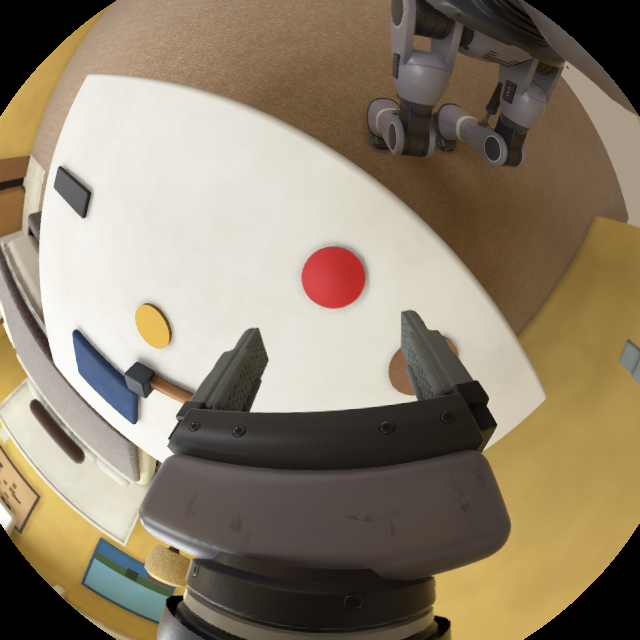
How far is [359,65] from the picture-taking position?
1.803 feet

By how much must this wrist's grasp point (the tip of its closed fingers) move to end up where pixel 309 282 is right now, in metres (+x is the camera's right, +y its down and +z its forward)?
(-0.020, -0.059, 0.130)

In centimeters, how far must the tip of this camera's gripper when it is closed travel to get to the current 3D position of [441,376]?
8.4

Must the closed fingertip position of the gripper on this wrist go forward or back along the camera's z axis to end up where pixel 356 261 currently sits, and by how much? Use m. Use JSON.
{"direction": "forward", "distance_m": 0.114}

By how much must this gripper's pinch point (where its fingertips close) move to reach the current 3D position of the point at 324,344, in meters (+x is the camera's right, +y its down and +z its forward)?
(-0.001, 0.023, 0.176)

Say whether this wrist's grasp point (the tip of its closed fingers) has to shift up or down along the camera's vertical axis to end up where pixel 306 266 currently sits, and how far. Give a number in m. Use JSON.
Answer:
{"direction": "up", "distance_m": 0.077}

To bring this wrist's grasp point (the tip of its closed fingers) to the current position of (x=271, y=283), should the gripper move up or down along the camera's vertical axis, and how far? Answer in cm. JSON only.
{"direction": "up", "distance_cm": 6.0}

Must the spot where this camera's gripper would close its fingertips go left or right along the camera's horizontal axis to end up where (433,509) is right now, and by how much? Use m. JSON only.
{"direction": "right", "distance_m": 0.016}

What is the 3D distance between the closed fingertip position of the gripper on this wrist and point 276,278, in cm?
16.6

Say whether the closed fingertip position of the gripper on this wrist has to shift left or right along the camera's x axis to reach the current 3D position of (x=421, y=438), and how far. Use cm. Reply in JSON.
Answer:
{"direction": "right", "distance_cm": 1.9}

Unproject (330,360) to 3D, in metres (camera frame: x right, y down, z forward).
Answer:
(0.016, 0.061, 0.340)

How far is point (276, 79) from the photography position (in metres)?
0.61

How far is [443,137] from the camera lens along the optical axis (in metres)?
0.63

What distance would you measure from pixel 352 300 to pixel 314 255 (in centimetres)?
7.5

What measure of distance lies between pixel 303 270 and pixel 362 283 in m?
0.07

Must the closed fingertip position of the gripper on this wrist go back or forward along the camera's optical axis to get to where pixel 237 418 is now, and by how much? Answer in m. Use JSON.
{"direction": "back", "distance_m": 0.087}

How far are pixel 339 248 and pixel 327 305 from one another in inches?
2.96

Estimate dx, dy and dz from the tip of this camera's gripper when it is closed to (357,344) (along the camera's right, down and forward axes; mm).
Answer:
(47, 23, 172)

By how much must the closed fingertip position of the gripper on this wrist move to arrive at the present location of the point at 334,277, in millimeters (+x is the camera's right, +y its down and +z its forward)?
(10, -63, 121)

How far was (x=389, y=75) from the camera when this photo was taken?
1.842 feet
